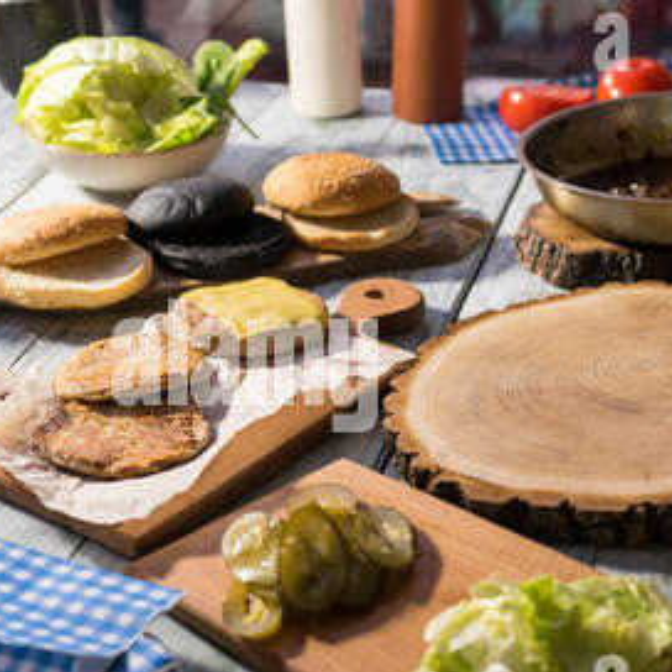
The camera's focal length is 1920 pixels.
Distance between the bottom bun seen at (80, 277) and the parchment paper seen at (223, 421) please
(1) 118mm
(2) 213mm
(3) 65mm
2
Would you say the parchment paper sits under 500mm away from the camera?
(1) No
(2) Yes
1
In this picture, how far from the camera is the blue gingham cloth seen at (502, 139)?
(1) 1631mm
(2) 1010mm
1
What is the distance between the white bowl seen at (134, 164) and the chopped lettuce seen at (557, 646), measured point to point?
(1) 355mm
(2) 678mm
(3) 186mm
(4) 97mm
2
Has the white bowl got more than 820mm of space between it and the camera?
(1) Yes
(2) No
1
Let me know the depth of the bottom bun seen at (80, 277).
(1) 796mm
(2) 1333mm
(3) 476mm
2
